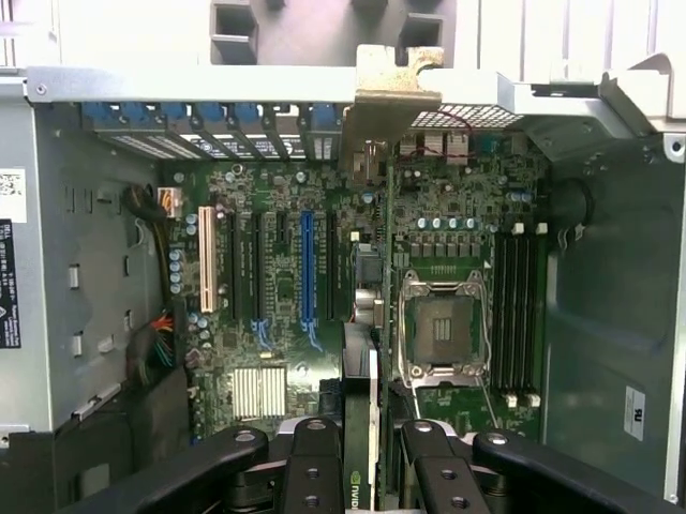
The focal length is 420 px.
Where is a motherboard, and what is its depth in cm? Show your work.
Pixel: (280, 257)
Edges: (170, 286), (544, 285)
Size in the image = sqrt((544 - 170)^2 + (286 - 285)^2) = 374 px
Real size ≈ 31.7 cm
Distance from the camera = focal length * real size / size in the image = 420 * 31.7 / 374 = 35.6 cm
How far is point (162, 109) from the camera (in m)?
0.228
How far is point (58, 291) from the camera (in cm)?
21.9
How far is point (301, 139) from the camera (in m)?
0.267
